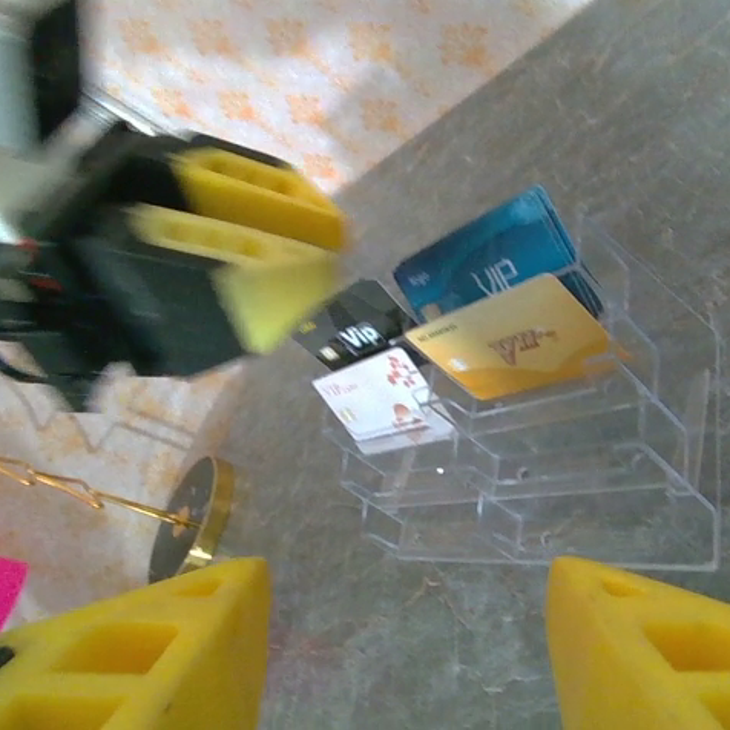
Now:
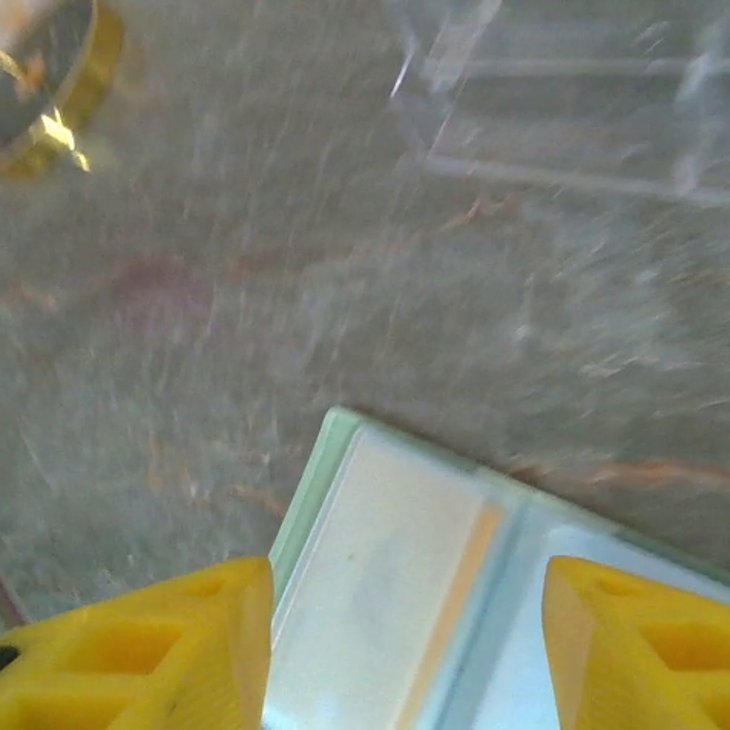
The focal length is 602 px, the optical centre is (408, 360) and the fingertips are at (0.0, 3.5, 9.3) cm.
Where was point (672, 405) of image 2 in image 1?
[531, 707]
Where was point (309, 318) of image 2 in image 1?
[350, 679]
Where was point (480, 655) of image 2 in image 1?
out of view
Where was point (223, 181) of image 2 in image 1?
[296, 583]
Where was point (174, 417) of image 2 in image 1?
out of view
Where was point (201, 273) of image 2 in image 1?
[289, 656]
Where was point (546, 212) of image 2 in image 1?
[458, 583]
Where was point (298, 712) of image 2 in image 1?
out of view
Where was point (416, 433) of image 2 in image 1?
out of view
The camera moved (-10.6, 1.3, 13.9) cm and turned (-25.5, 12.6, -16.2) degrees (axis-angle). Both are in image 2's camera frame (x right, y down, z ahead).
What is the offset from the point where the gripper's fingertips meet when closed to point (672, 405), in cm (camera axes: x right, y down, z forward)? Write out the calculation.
Match in image 1: (531, 707)
Lens distortion: small
With the camera's turn undone = (531, 707) rotated by (25.5, -12.6, 16.2) degrees = (337, 408)
Shift in x = 337 - 672 = -335 px
Pixels from centre = 337 - 408 = -71 px
Depth = (focal length * move right - pixels from centre * move ahead) / shift = (602 * (-10.6) - (-71) * 13.9) / (-335) = (-6381.2 - (-986.9)) / (-335) = -5394.3 / (-335) = 16.1 cm
Right of the camera = (x - centre x) * depth / focal length = (672 - 408) * 16.1 / 602 = 7.1 cm
Down from the camera = (y - centre y) * depth / focal length = (405 - 360) * 16.1 / 602 = 1.2 cm
From the fingertips = (right, down, depth) - fingertips = (7.1, 1.2, 16.1) - (0.0, 3.5, 9.3) = (7.1, -2.3, 6.8) cm
Between the fingers? no
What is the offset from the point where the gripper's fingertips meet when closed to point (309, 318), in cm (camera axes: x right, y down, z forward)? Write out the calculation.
Match in image 1: (350, 679)
Lens distortion: small
With the camera's turn undone = (350, 679) rotated by (25.5, -12.6, 16.2) degrees = (179, 352)
Shift in x = 179 - 309 = -130 px
Pixels from centre = 179 - 408 = -229 px
Depth = (focal length * move right - pixels from centre * move ahead) / shift = (602 * (-10.6) - (-229) * 13.9) / (-130) = (-6381.2 - (-3183.1)) / (-130) = -3198.1 / (-130) = 24.6 cm
Right of the camera = (x - centre x) * depth / focal length = (309 - 408) * 24.6 / 602 = -4.0 cm
Down from the camera = (y - centre y) * depth / focal length = (318 - 360) * 24.6 / 602 = -1.7 cm
From the fingertips = (right, down, depth) - fingertips = (-4.0, -1.7, 24.6) - (0.0, 3.5, 9.3) = (-4.0, -5.2, 15.3) cm
Between the fingers? no
